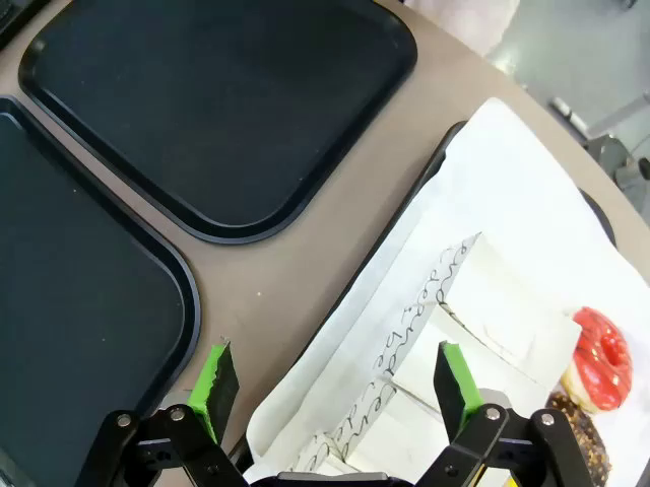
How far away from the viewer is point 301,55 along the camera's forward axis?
0.284 metres

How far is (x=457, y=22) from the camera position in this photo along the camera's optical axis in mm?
338

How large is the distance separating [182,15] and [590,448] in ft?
1.667

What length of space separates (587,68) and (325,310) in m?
1.668

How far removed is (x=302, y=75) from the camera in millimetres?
280

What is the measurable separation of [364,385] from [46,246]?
259mm

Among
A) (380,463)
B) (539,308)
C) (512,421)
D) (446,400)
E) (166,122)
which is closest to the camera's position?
(512,421)

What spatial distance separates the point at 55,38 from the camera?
0.262 m

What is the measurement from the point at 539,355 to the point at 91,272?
1.040ft

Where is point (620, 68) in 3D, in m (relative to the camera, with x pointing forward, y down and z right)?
(1.202, -0.887, 1.430)

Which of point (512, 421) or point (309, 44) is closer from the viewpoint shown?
point (512, 421)

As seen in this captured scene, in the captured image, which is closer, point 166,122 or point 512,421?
point 512,421

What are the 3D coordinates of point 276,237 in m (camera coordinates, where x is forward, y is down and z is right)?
(0.255, -0.009, -0.034)

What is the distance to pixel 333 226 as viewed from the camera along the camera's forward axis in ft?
0.858

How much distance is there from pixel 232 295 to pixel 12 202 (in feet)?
0.714

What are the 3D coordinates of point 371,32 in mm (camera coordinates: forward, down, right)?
(296, -201, 42)

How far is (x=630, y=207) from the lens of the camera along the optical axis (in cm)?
30.3

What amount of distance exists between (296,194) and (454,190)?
0.378 feet

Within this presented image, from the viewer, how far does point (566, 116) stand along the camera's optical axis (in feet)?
3.528

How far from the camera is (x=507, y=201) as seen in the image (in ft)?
0.849

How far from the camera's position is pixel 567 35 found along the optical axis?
118.0cm

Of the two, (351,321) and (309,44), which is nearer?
(351,321)

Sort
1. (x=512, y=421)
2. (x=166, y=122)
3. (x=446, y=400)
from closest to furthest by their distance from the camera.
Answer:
1. (x=512, y=421)
2. (x=446, y=400)
3. (x=166, y=122)
